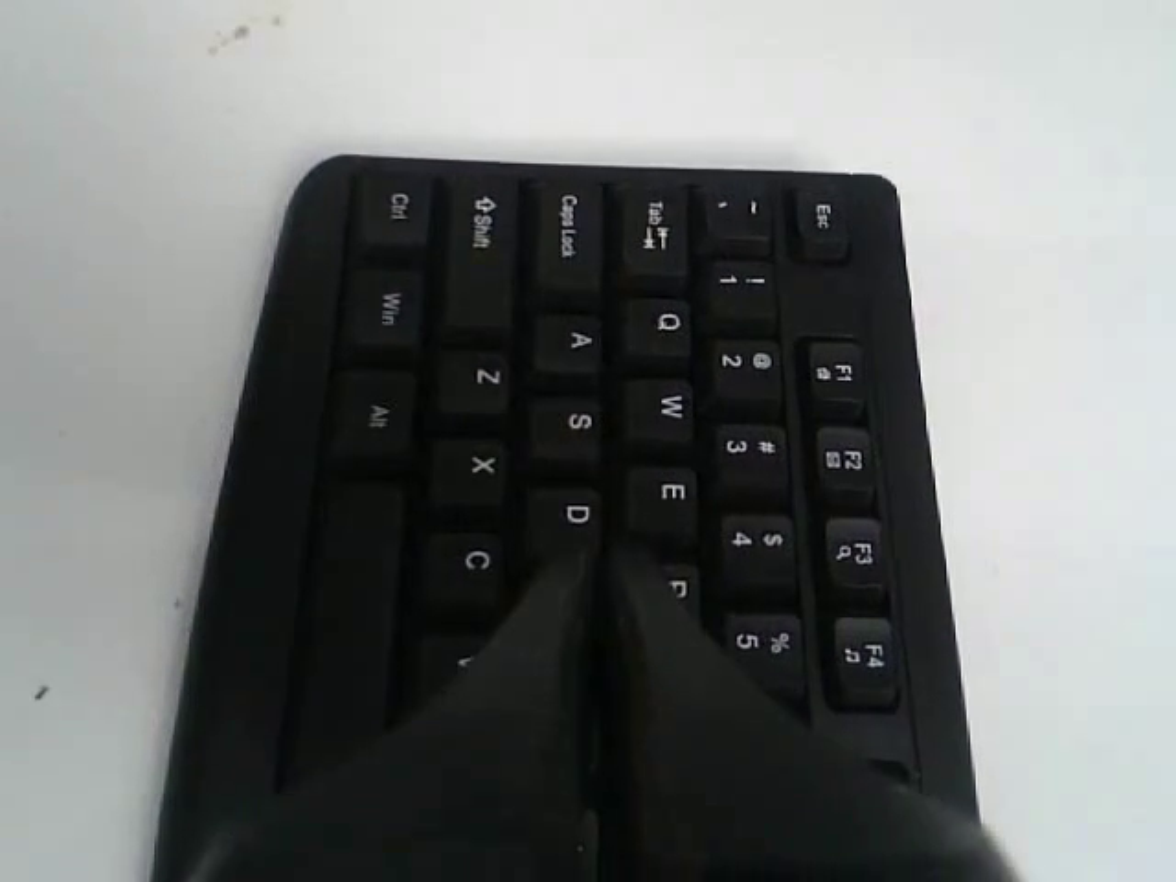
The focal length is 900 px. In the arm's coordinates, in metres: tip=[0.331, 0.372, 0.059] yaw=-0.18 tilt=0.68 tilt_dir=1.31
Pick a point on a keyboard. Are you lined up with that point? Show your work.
Keyboard: pixel (517, 366)
Where the gripper would land if it went straight down: (565, 674)
Gap right in the picture ≈ -0.013 m
Gap up in the picture ≈ 0.061 m
Picture right, in the arm's axes = (cos(yaw), sin(yaw)) = (cos(-0.18), sin(-0.18)) = (0.984, -0.179)
Picture up, in the arm's axes = (-sin(yaw), cos(yaw)) = (0.179, 0.984)
Move = gap right × picture right + gap up × picture up = -0.013 × (0.984, -0.179) + 0.061 × (0.179, 0.984) = (-0.002, 0.062) m
Goal = tip + move = (0.331, 0.372) + (-0.002, 0.062) = (0.329, 0.434) m
Length of the move = √((-0.002)² + 0.062²) = 0.062 m
Lined up (within 0.02 m)? 0.062 ≥ 0.02, so no
